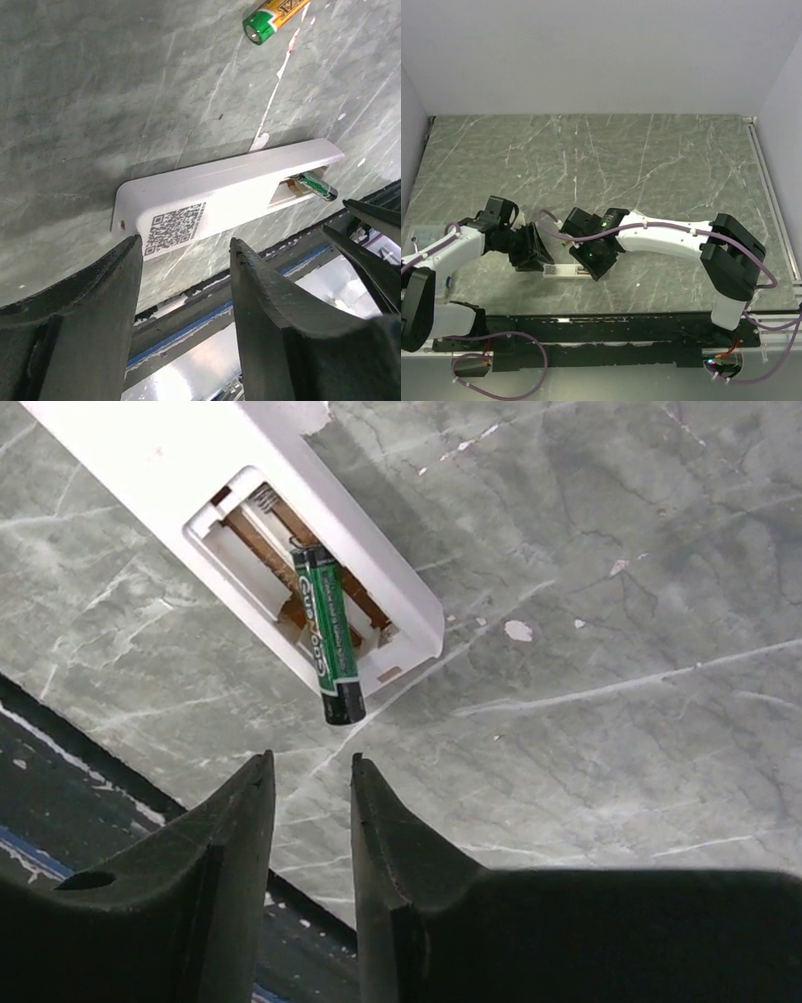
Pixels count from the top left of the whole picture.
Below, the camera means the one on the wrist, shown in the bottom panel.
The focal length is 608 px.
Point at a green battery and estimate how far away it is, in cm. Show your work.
Position in the image: (328, 632)
Endpoints: (312, 545), (349, 723)
Apparent size = sqrt((349 - 312)**2 + (723 - 545)**2) = 182 px
True size ~ 4.2 cm
Depth = focal length * true size / apparent size = 608 * 4.2 / 182 = 14.0 cm
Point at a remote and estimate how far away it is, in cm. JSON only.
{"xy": [151, 430], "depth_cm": 12.2}
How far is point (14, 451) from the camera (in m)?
0.15
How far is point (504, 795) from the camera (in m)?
0.20
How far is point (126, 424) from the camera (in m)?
0.12
